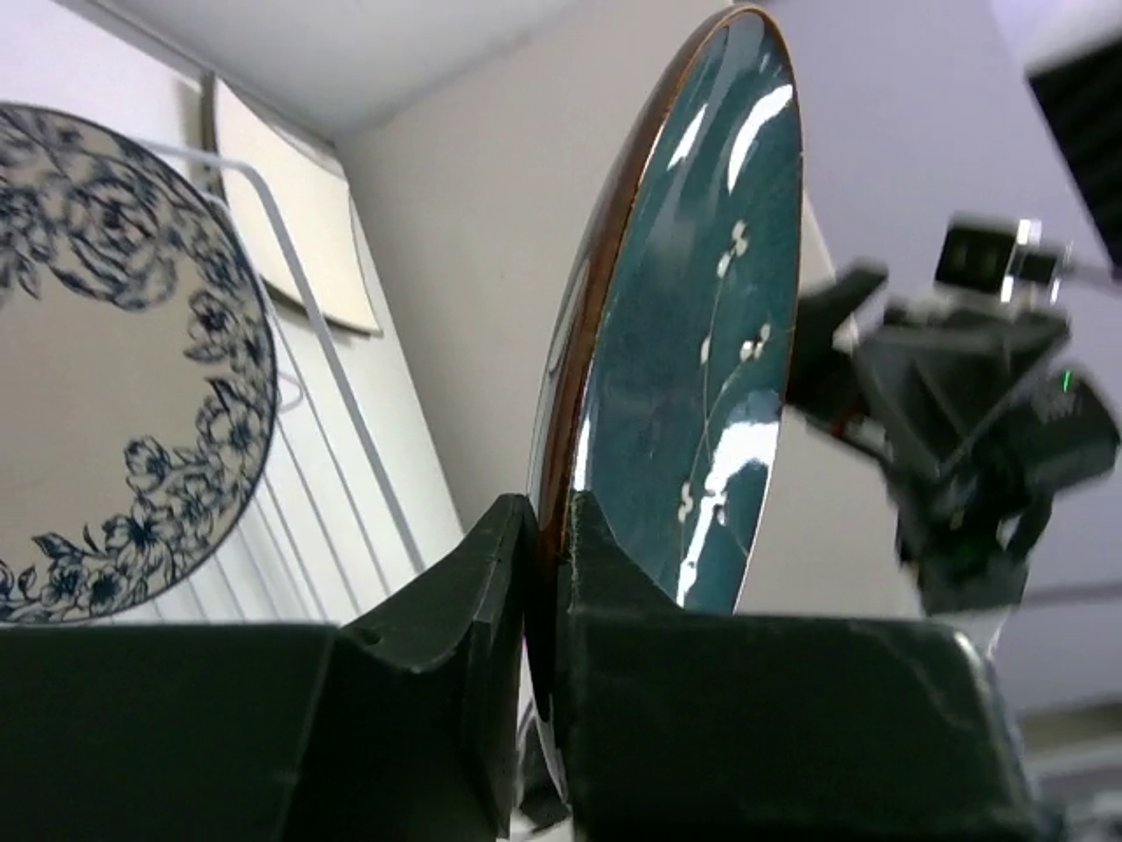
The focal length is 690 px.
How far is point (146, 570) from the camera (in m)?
0.29
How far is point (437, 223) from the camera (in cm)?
94.5
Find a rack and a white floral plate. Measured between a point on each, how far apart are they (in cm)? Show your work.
Rack: pixel (335, 421), depth ~ 69.5 cm
White floral plate: pixel (106, 369), depth ~ 28.3 cm
Gap across the image ~ 4.5 cm
Depth gap = 69.5 - 28.3 = 41.2 cm
Straight-line distance = sqrt(gap across the image**2 + depth gap**2) = sqrt(4.5**2 + 41.2**2) = 41.4 cm
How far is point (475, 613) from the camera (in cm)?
8.2
